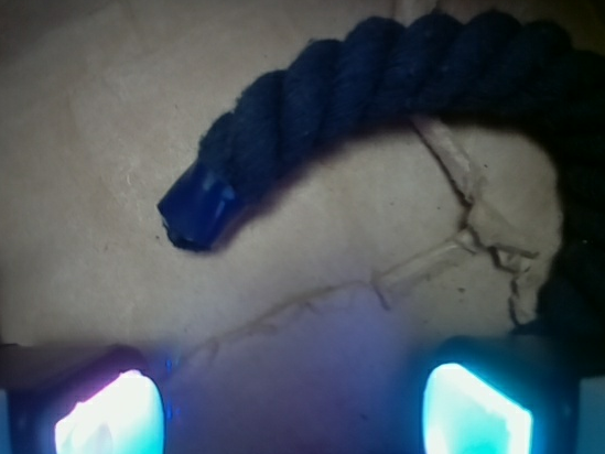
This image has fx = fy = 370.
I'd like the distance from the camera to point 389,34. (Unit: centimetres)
6.4 centimetres

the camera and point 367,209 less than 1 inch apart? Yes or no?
no

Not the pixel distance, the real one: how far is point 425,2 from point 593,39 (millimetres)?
41 millimetres

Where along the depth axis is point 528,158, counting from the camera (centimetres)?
7.7 centimetres

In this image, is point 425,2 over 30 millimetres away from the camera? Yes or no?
yes

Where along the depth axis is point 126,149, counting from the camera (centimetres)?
6.9 centimetres

